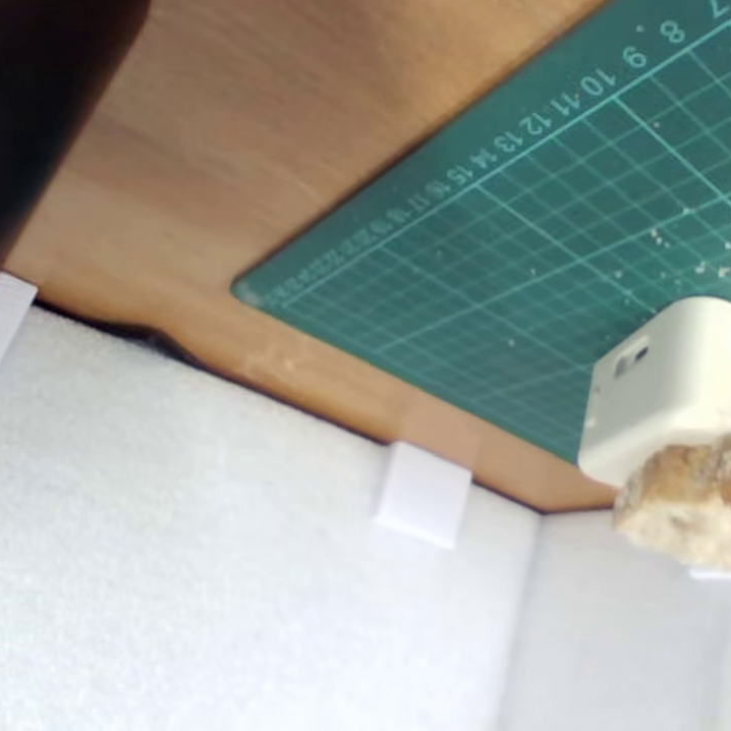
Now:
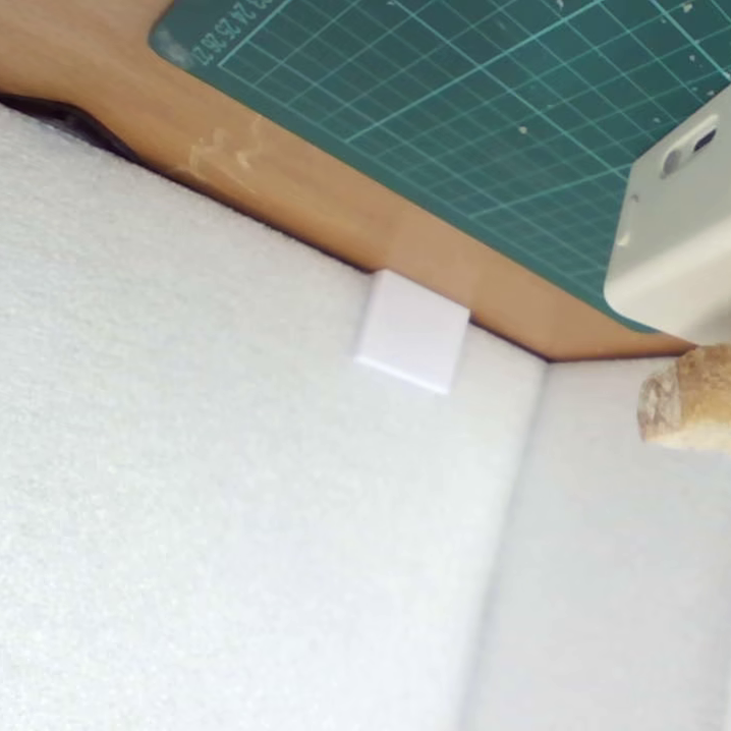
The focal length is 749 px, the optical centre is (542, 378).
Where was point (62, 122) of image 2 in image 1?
[144, 341]
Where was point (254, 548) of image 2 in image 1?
[285, 697]
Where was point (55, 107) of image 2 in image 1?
[138, 330]
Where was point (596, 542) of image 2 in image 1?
[592, 679]
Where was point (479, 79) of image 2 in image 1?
[478, 313]
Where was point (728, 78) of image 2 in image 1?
[653, 312]
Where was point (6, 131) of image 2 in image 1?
[99, 351]
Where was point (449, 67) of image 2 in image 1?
[456, 306]
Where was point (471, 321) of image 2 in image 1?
[474, 481]
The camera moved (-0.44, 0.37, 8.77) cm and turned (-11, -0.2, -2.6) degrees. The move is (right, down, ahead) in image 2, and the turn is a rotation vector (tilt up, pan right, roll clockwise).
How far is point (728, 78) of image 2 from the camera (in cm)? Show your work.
In image 1: (653, 312)
Lens distortion: small
Without the rotation = (653, 312) rotated by (11, 0.2, 2.6) degrees = (666, 168)
Disparity in y = 168 − 78 = 90 px
Pixels from centre = 168 − 378 = -210 px
Depth = (focal length × move down − pixels from centre × move ahead) / disparity = (749 × 0.37 − (-210) × 8.77) / 90 = (277.13 − (-1841.7)) / 90 = 2118.83 / 90 = 23.5 cm
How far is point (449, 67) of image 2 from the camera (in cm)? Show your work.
In image 1: (456, 306)
Lens distortion: small
Without the rotation = (456, 306) rotated by (11, 0.2, 2.6) degrees = (462, 152)
Disparity in y = 152 − 67 = 85 px
Pixels from centre = 152 − 378 = -226 px
Depth = (focal length × move down − pixels from centre × move ahead) / disparity = (749 × 0.37 − (-226) × 8.77) / 85 = (277.13 − (-1982.02)) / 85 = 2259.15 / 85 = 26.6 cm
